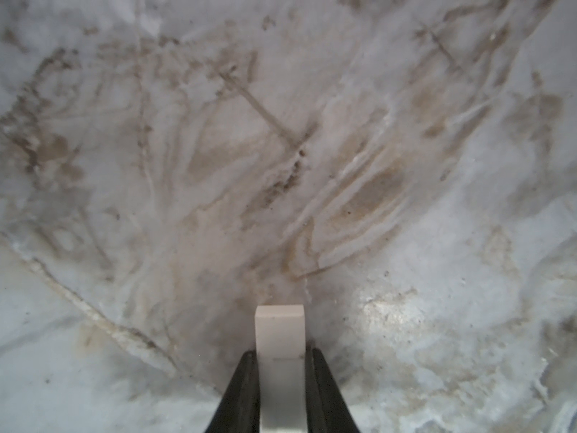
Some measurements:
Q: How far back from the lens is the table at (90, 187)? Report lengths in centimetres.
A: 8.3 cm
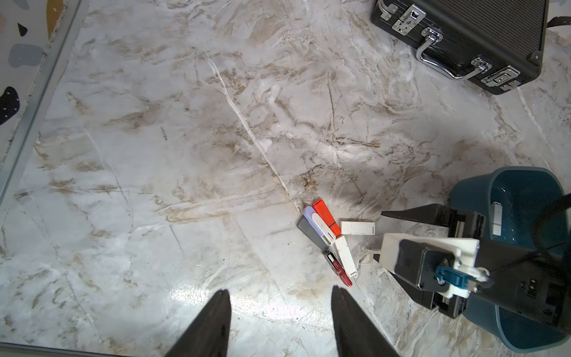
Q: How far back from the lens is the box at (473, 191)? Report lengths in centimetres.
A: 30.2 cm
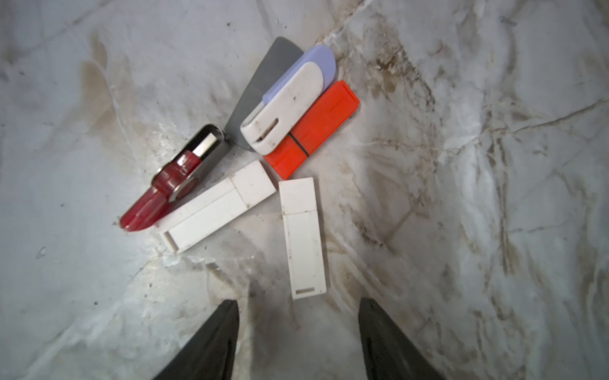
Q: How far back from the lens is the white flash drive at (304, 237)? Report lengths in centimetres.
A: 10.6 cm
